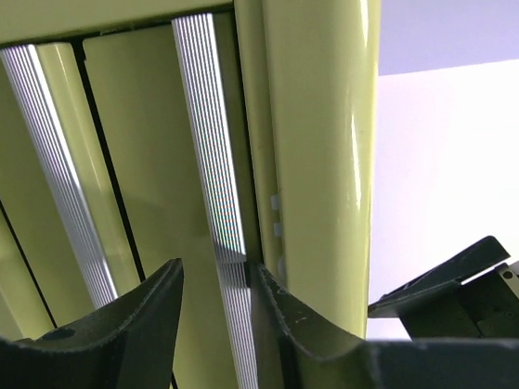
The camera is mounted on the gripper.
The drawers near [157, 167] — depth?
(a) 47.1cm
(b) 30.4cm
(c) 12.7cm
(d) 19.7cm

c

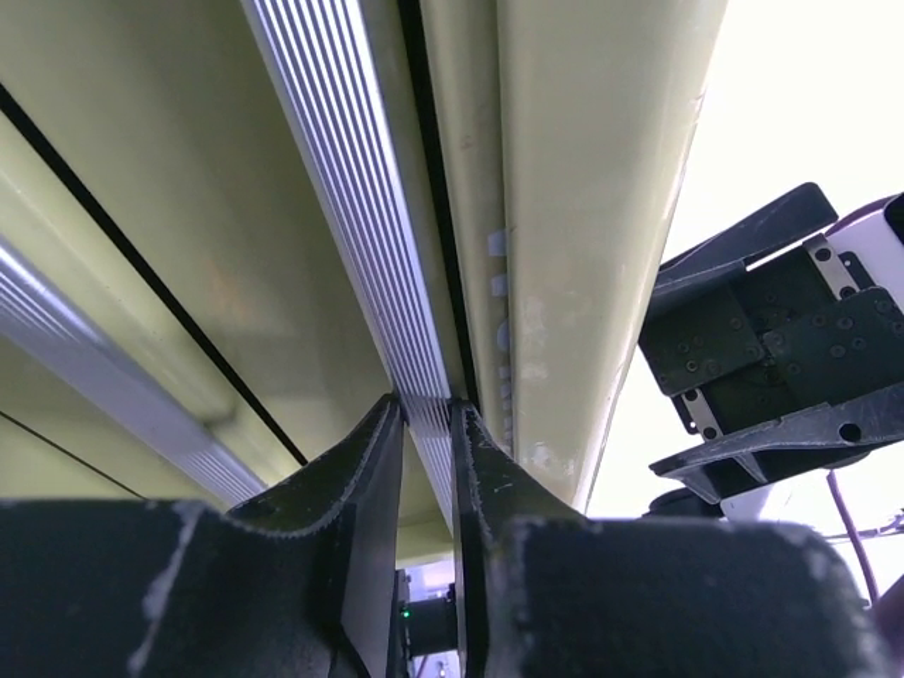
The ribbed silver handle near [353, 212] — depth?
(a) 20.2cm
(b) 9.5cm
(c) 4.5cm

b

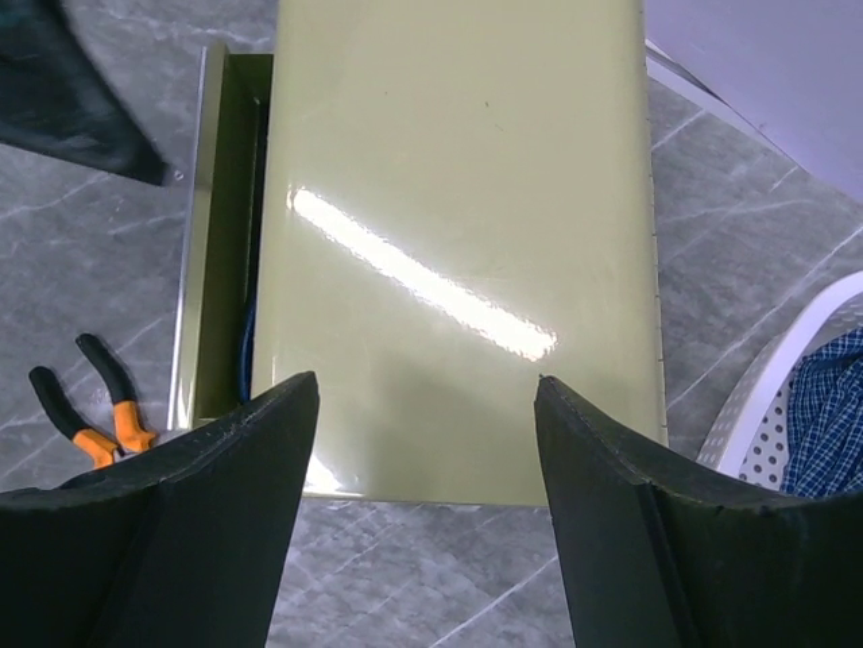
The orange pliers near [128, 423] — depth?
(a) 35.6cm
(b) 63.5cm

a

